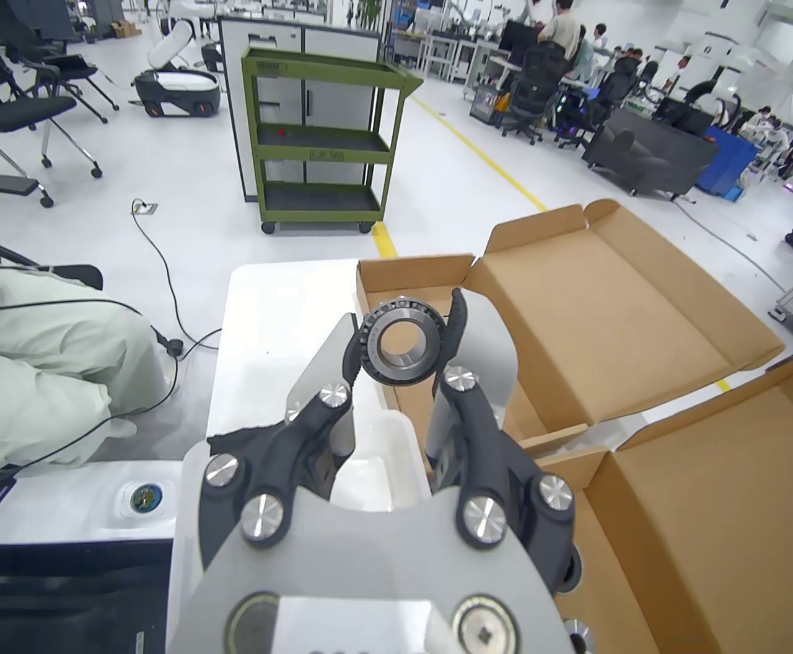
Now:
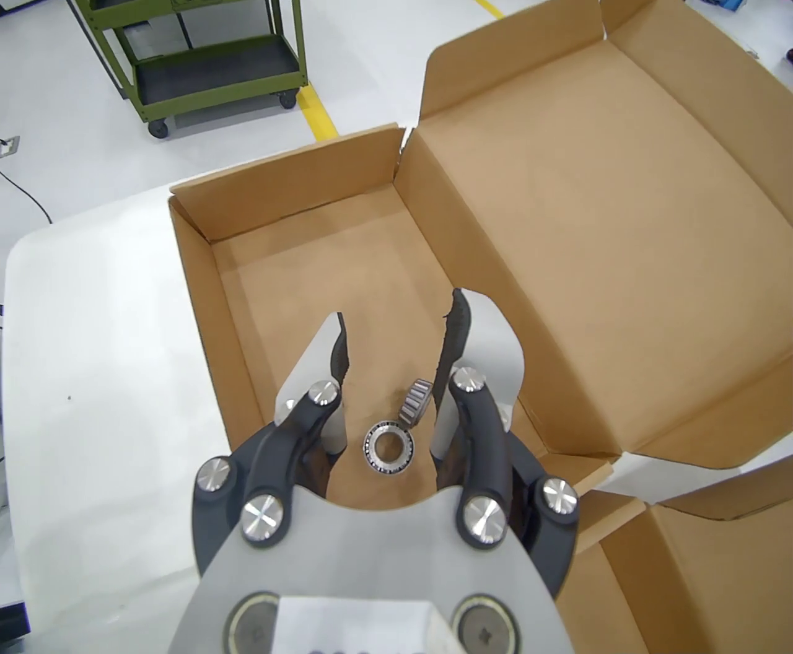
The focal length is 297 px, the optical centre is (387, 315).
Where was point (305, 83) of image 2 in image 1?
[380, 219]
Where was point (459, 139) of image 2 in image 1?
[505, 265]
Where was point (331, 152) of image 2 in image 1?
[438, 260]
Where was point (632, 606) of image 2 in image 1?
[616, 546]
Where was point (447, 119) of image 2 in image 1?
[500, 255]
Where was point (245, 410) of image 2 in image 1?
hidden
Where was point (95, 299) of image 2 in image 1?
[287, 309]
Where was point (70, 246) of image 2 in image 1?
[273, 278]
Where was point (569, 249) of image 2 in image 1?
[563, 322]
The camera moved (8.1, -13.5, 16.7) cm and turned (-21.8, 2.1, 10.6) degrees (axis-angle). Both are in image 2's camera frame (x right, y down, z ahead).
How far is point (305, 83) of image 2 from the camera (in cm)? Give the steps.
In image 1: (380, 219)
Lens distortion: too large to triangulate
Depth by eye ≈ 108.4 cm
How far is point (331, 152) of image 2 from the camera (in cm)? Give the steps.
In image 1: (438, 260)
Lens distortion: small
With the camera's turn undone = (438, 260) rotated by (21.8, -2.1, -10.6) degrees = (410, 119)
Shift in x = 410 - 331 = 79 px
Pixels from centre = 410 - 387 = 23 px
Depth = (focal length * move right - pixels from centre * move ahead) / shift = (297 * 8.1 - 23 * 16.7) / 79 = (2405.7 - 384.1) / 79 = 2021.6 / 79 = 25.6 cm
